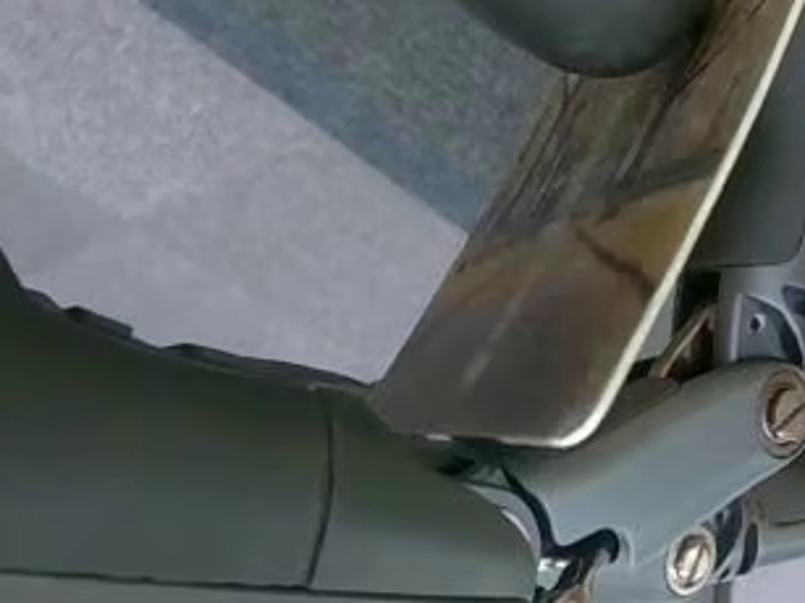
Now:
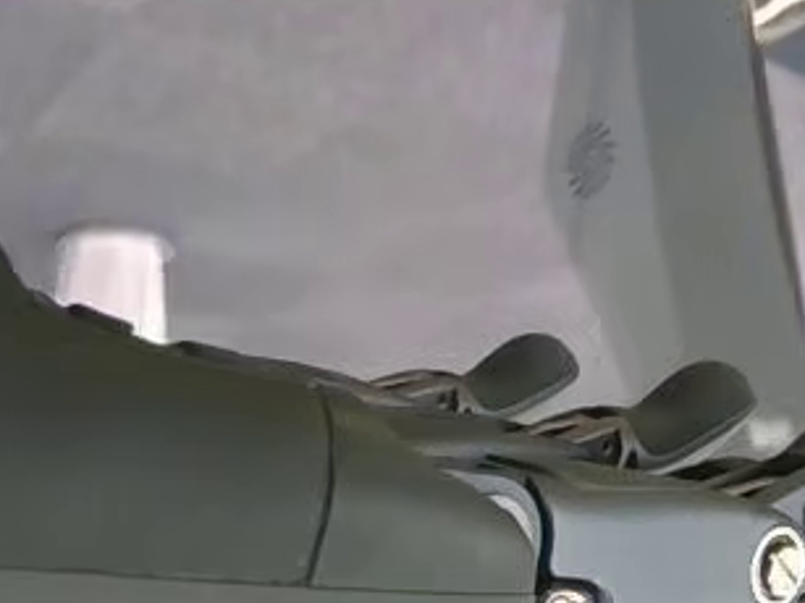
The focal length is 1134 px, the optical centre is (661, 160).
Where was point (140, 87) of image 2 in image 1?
[118, 288]
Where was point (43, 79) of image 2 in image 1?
[26, 255]
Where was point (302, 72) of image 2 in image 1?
[283, 318]
